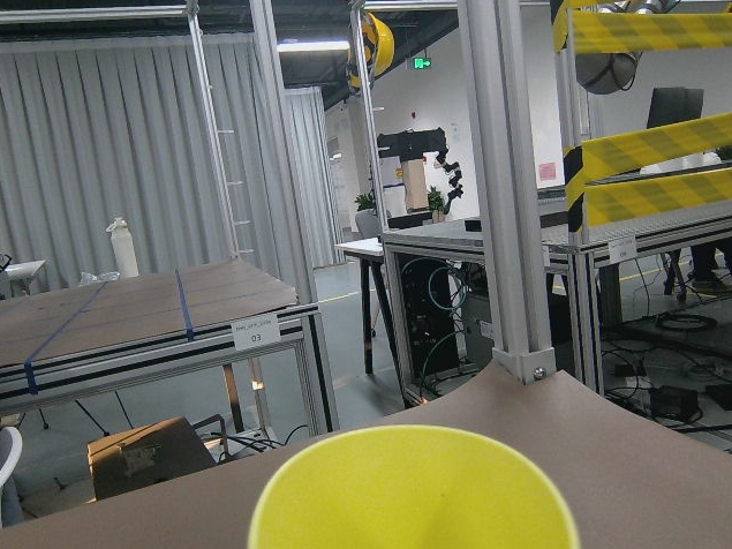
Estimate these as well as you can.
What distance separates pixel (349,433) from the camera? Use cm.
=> 21 cm.
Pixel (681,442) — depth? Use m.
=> 0.28 m.
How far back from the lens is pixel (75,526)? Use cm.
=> 29 cm.
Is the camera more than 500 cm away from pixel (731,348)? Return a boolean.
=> False
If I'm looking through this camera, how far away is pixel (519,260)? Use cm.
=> 36 cm.
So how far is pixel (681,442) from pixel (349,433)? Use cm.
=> 19 cm.
